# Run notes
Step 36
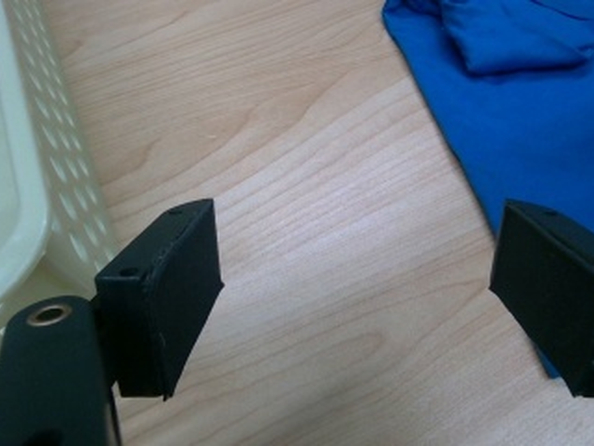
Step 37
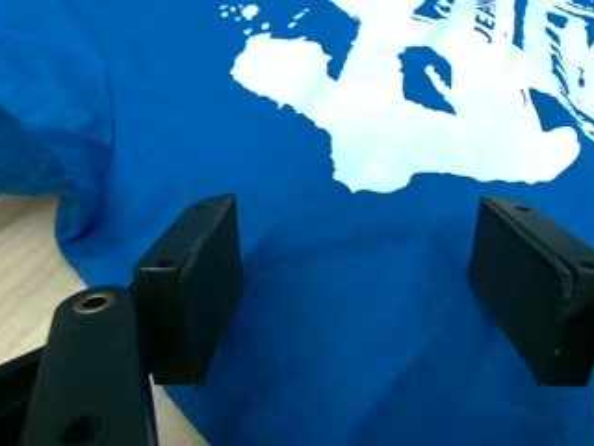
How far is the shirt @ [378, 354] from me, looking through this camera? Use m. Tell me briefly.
Approximately 0.095 metres.

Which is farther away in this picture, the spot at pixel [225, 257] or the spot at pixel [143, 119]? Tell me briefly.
The spot at pixel [143, 119], I'd say.

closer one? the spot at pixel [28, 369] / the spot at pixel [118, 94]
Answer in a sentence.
It's the spot at pixel [28, 369].

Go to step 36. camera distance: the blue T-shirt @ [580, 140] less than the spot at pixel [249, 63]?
Yes

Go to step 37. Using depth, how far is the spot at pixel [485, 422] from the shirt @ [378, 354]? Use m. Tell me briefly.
roughly 0.028 metres

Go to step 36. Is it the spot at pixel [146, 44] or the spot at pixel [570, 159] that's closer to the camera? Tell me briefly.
Going with the spot at pixel [570, 159].

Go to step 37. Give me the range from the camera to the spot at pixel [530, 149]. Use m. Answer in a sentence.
The depth is 0.119 metres.

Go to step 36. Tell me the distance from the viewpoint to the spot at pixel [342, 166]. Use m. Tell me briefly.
Around 0.190 metres.

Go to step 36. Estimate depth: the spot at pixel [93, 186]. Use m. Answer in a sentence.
It's roughly 0.171 metres from the lens.

